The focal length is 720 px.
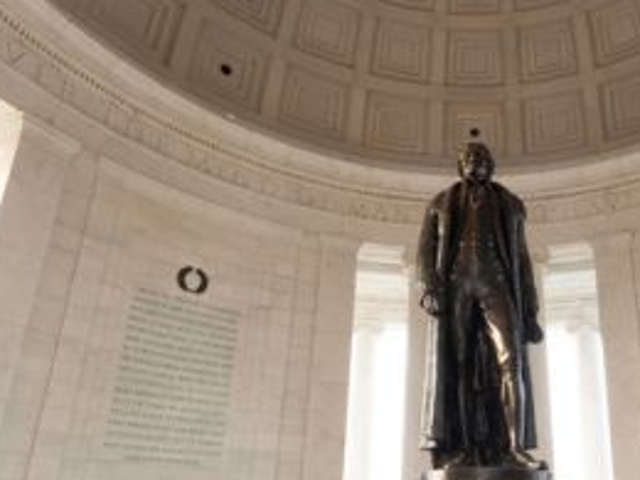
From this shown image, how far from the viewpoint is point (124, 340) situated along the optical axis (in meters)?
15.9

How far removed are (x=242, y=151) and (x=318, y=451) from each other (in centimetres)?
743

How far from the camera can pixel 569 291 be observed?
77.0 ft

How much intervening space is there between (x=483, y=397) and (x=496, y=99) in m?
14.2

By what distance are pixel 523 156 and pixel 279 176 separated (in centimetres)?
690

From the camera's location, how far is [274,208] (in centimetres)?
1866

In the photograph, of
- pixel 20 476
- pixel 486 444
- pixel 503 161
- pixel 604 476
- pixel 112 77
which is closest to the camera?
pixel 486 444

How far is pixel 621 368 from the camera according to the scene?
53.9 feet

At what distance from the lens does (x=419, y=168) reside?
779 inches

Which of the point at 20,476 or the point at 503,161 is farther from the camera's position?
the point at 503,161

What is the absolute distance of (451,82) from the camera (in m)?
20.9

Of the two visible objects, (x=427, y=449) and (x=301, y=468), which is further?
(x=301, y=468)

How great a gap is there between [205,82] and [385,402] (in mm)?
15078

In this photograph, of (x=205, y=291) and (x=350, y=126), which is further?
(x=350, y=126)

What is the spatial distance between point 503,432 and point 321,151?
41.0ft

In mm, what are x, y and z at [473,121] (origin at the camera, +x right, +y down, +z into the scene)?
(4633, -3521, 20650)

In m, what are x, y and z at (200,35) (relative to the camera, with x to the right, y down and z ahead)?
(-2.81, -5.23, 19.12)

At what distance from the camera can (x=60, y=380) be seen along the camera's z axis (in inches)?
580

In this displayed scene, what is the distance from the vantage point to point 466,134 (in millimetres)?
20685

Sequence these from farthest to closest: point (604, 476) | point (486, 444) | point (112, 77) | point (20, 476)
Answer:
point (604, 476) → point (112, 77) → point (20, 476) → point (486, 444)

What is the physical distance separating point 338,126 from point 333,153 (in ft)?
4.05

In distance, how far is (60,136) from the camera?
15422 millimetres

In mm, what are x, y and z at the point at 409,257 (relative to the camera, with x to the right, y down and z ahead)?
(2464, 425, 18693)
